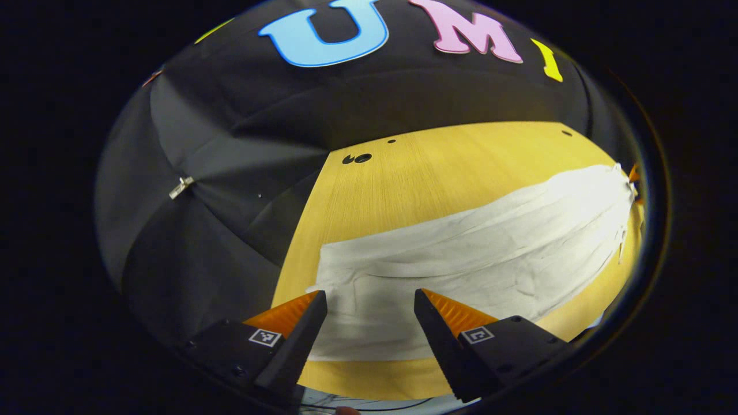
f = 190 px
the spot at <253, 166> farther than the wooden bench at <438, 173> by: 16.9 cm
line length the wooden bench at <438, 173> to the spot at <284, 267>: 37.9 cm
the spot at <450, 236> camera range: 23.9 cm
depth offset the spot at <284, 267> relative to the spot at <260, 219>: -29.3 cm
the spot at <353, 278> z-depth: 23.2 cm
